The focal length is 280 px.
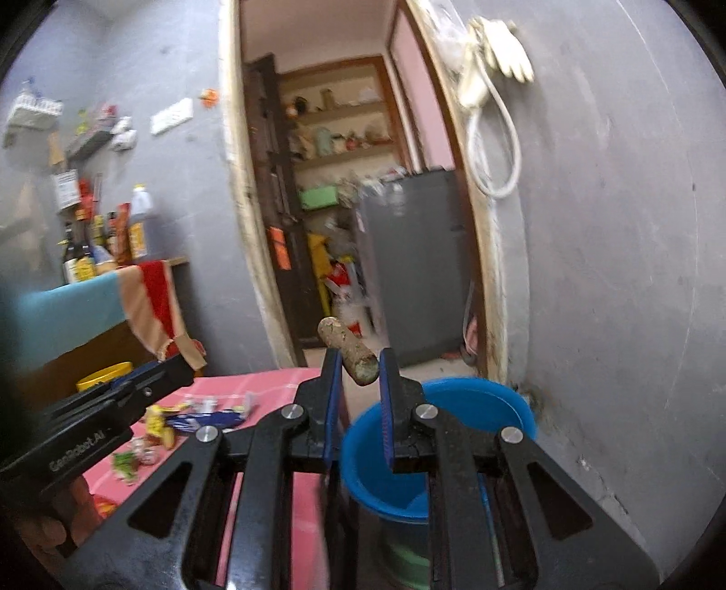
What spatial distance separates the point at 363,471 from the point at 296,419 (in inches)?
13.90

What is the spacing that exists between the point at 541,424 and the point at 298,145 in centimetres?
215.5

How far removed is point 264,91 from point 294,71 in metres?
0.539

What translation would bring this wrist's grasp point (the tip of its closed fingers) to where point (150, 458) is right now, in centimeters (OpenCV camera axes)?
(-25.3, 16.9, 9.1)

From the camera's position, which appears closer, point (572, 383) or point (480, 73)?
point (480, 73)

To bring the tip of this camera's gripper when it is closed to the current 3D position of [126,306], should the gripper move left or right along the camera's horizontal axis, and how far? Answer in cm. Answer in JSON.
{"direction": "left", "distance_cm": 53.2}

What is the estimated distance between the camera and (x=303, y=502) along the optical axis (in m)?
0.190

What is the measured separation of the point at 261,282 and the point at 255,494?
802mm

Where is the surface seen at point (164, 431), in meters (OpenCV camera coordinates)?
(-0.257, 0.189, 0.267)

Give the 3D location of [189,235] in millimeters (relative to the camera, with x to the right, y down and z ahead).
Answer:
(-529, -167, 751)

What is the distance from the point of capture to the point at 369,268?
1.352 metres

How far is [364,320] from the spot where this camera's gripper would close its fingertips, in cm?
164.5

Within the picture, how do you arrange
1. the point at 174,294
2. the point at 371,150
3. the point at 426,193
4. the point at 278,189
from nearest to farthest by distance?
the point at 174,294, the point at 426,193, the point at 278,189, the point at 371,150

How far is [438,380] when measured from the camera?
44.8 centimetres

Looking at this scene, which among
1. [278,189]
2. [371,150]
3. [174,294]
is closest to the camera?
[174,294]

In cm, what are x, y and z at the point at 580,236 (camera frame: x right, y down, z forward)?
(52.7, -12.5, 49.5)

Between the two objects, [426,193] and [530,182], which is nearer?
[530,182]

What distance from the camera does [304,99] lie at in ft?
5.902

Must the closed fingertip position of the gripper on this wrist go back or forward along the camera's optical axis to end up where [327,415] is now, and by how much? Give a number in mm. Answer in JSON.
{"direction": "back", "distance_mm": 48}

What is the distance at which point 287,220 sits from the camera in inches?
60.66

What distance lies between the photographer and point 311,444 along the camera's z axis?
70 mm

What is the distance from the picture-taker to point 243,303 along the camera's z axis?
2.641ft

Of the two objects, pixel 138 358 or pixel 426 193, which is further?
pixel 426 193

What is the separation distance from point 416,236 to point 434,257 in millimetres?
118

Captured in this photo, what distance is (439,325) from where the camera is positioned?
4.052 ft

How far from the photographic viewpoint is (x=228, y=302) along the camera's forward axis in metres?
0.802

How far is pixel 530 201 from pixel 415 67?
1.226 metres
